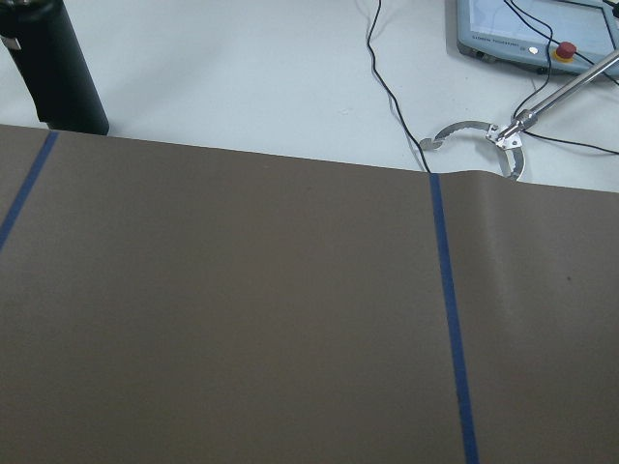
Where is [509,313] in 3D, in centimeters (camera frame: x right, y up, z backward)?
(17.6, -7.0, -39.8)

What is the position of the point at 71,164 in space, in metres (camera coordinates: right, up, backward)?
(-0.230, 0.067, -0.433)

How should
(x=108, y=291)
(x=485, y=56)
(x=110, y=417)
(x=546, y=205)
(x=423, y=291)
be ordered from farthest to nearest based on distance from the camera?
(x=485, y=56), (x=546, y=205), (x=423, y=291), (x=108, y=291), (x=110, y=417)

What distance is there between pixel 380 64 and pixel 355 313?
483mm

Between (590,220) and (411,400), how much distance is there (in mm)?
282

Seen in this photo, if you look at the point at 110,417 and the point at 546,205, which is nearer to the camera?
the point at 110,417

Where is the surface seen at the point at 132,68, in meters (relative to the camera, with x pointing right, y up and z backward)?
(-0.254, 0.238, -0.642)

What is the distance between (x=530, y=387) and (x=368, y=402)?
0.135 metres

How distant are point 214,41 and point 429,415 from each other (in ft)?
2.020

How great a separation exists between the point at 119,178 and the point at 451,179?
33.4cm

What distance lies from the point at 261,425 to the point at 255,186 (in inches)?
8.69

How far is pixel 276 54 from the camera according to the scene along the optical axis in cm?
70.2

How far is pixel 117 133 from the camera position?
0.573 m

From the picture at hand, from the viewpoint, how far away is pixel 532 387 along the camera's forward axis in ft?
1.192

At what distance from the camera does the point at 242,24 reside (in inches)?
28.77

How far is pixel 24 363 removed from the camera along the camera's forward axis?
0.333 m

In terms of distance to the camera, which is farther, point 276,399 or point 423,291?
point 423,291

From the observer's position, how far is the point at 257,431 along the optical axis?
32.5 cm

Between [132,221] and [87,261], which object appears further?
[132,221]

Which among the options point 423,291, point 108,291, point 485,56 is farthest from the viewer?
point 485,56

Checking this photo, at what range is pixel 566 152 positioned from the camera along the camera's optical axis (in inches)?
26.46

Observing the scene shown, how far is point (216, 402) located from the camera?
0.333m

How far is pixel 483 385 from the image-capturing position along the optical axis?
36.0cm
